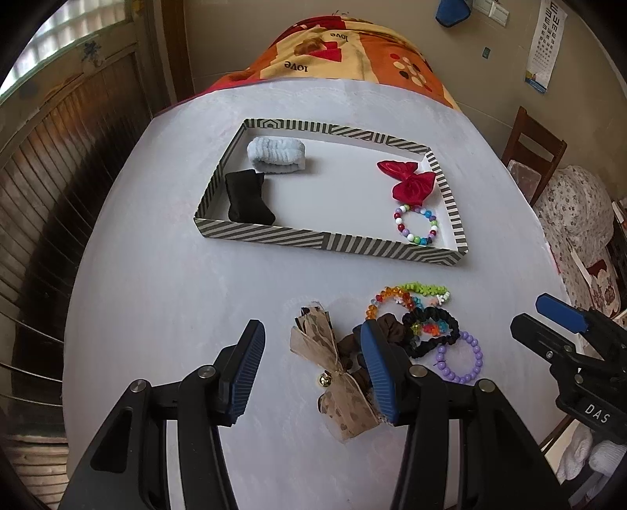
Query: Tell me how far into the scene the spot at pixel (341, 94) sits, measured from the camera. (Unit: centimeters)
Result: 39.3 centimeters.
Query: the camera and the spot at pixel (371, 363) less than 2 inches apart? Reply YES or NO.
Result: NO.
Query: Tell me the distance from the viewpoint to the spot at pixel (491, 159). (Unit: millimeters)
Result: 435 millimeters.
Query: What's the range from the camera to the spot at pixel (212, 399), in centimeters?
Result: 6.7 centimeters.
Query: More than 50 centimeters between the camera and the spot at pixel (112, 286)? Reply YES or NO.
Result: NO.
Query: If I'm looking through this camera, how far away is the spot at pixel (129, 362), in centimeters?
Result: 18.9 centimeters.
